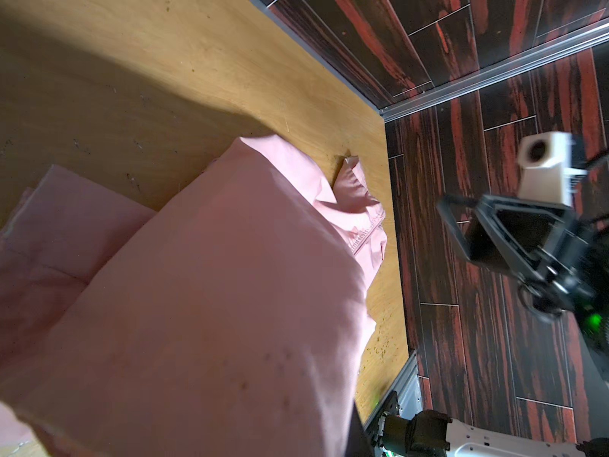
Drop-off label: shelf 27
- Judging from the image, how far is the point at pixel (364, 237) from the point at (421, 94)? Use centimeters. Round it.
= 52
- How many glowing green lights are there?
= There is one glowing green light.
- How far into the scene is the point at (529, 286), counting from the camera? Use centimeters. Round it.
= 21
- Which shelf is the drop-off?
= Shelf 27
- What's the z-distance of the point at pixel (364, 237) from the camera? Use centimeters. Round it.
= 49
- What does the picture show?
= A crumpled pink cloth lies on a wooden surface with metal edging, with robot equipment over a dark, reddish-streaked floor beyond it.
